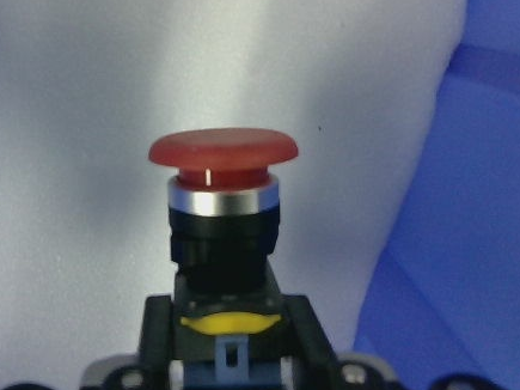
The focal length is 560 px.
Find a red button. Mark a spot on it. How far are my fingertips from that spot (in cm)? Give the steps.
Where the fingertips would meet: at (226, 328), depth ≈ 16.0 cm
Red button: at (219, 158), depth ≈ 14.0 cm
Ahead = object depth − fingertip depth = 14.0 − 16.0 = -2.0 cm
Right of the fingertips ≈ -0.3 cm
Down from the fingertips ≈ -5.0 cm
Distance = √(ahead² + right² + down²) = √((-2.0)² + (-0.3)² + (-5.0)²) = 5.4 cm
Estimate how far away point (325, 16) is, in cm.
20.5
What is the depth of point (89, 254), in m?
0.225
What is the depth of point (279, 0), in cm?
20.3
